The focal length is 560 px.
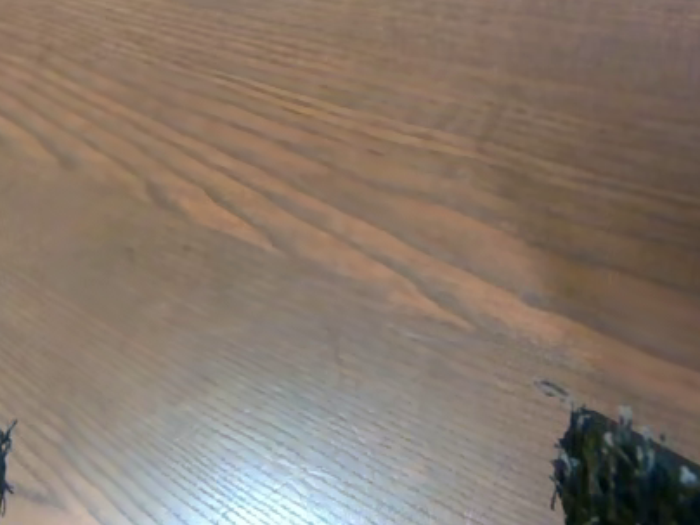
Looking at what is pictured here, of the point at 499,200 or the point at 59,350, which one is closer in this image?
the point at 499,200

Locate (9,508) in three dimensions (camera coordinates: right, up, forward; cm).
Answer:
(-20.2, -14.7, 30.6)

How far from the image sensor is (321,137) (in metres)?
0.31

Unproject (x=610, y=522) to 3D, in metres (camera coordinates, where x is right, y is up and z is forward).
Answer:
(0.035, -0.036, 0.082)

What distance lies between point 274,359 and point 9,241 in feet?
0.70

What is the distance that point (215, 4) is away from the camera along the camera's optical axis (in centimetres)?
35.5

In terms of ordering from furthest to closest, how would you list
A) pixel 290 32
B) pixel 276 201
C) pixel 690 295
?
pixel 290 32 → pixel 276 201 → pixel 690 295

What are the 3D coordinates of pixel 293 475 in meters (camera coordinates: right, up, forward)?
(-0.028, -0.104, 0.272)

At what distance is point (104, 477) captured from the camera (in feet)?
0.97

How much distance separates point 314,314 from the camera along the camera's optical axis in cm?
28.9

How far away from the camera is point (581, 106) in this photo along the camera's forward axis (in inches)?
11.10

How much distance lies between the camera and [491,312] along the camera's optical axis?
0.882 feet

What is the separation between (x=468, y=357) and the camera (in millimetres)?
266

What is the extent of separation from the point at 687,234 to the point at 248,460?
222 millimetres

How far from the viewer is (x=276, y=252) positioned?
30.3cm

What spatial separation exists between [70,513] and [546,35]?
35.9 cm

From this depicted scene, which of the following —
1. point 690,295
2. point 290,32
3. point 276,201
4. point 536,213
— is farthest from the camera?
point 290,32

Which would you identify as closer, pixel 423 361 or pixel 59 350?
pixel 423 361

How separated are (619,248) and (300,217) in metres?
0.15

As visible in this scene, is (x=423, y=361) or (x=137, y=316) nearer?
(x=423, y=361)

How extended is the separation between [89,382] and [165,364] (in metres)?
0.05

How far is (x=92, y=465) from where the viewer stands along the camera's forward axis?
299mm

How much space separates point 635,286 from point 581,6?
0.14 metres
